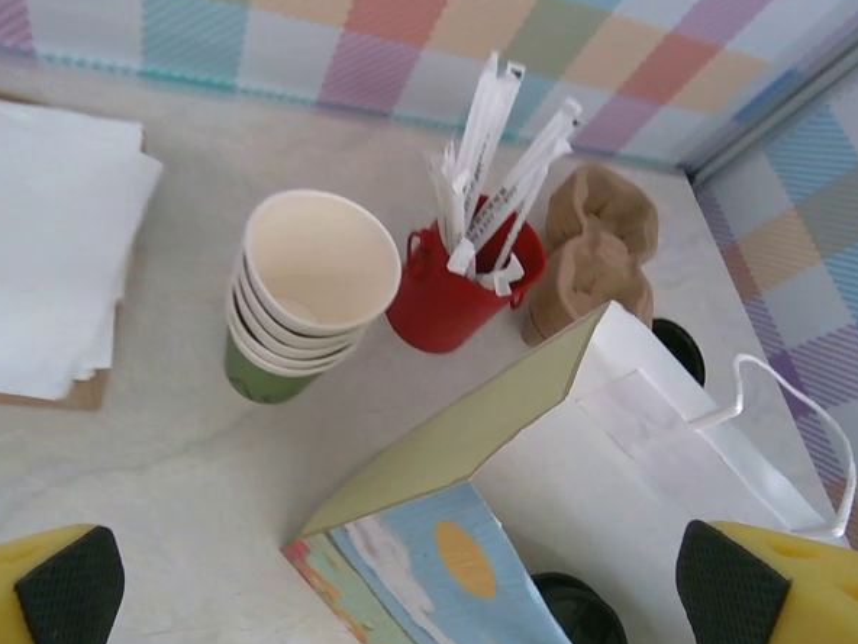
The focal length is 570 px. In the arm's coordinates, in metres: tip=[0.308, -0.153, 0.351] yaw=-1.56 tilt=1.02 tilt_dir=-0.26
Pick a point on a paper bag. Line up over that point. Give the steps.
Paper bag: pixel (621, 453)
Going straight down, the gripper lands at: (186, 625)
Error right in the picture ≈ 0.173 m
Error up in the picture ≈ 0.072 m
Picture right, in the arm's axes = (cos(yaw), sin(yaw)) = (cos(-1.56), sin(-1.56)) = (0.011, -1.000)
Picture up, in the arm's axes = (-sin(yaw), cos(yaw)) = (1.000, 0.011)
Move = error right · picture right + error up · picture up = 0.173 · (0.011, -1.000) + 0.072 · (1.000, 0.011) = (0.074, -0.172) m
Goal = tip + move = (0.308, -0.153) + (0.074, -0.172) = (0.382, -0.325) m
Distance to move = √(0.074² + (-0.172)²) = 0.187 m
Lined up before the move (within 0.02 m)? 0.187 ≥ 0.02, so no
